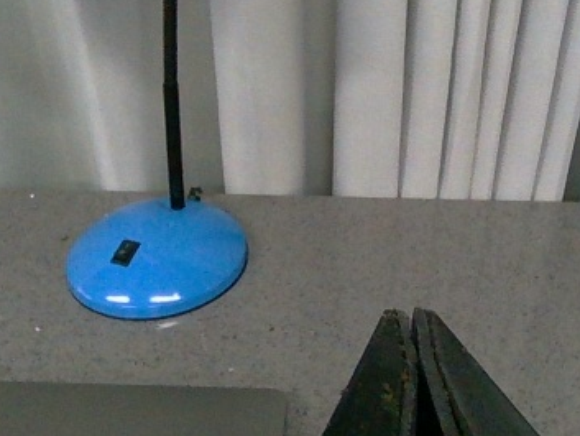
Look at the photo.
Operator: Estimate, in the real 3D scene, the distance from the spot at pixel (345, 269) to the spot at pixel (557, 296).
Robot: 16.2 cm
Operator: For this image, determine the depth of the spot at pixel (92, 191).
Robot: 64.3 cm
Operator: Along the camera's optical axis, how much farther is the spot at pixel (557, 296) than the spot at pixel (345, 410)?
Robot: 40.4 cm
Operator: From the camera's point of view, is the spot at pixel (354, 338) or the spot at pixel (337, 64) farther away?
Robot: The spot at pixel (337, 64)
